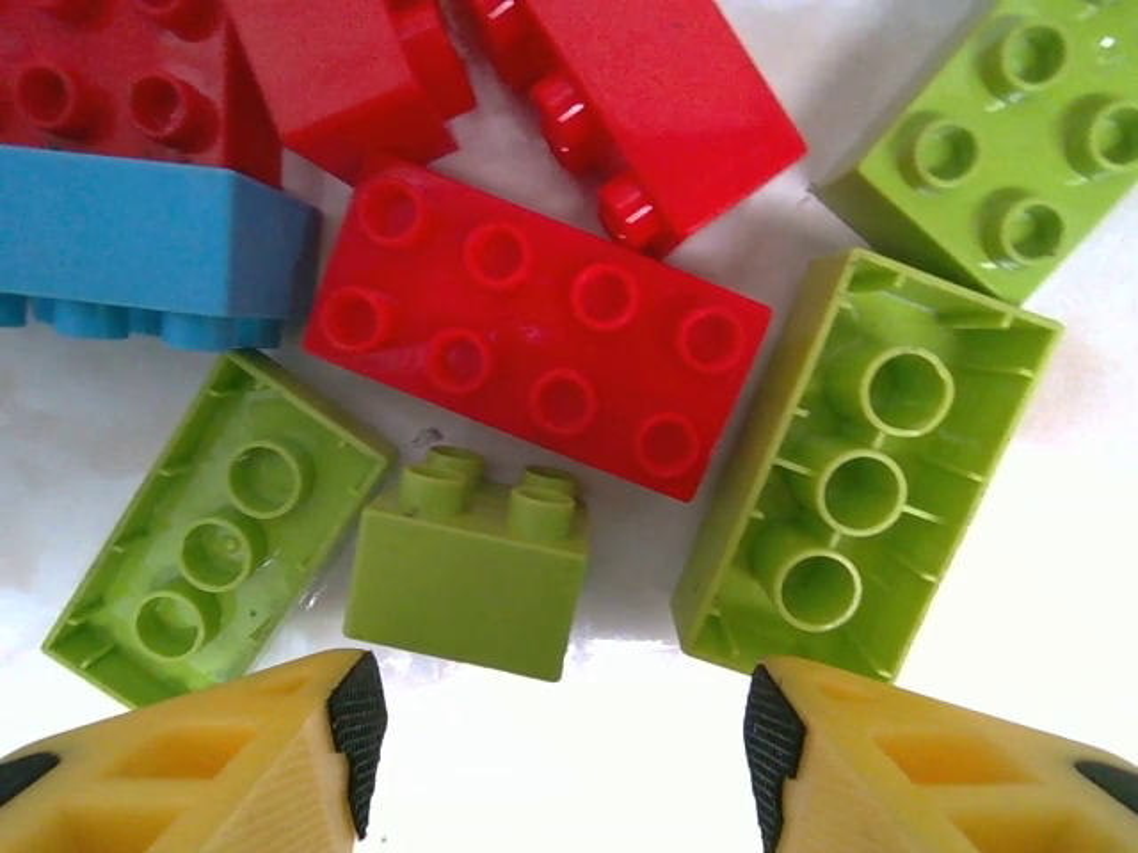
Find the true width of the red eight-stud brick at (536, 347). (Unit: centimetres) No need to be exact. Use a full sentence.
The width of the red eight-stud brick at (536, 347) is 3 centimetres.
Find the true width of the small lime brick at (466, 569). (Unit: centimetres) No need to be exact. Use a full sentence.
The width of the small lime brick at (466, 569) is 3 centimetres.
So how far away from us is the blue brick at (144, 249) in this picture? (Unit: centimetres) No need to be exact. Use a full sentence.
The range from the camera to the blue brick at (144, 249) is 9 centimetres.
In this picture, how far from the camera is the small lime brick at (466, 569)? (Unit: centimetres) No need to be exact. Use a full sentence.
The estimated depth of the small lime brick at (466, 569) from the camera is 10 centimetres.
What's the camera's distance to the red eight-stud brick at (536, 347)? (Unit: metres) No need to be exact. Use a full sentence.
In this image, the depth of the red eight-stud brick at (536, 347) is roughly 0.10 metres.
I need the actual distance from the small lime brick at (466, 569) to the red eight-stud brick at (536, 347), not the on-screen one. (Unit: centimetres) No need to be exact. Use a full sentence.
Between the small lime brick at (466, 569) and the red eight-stud brick at (536, 347), the distance is 3 centimetres.
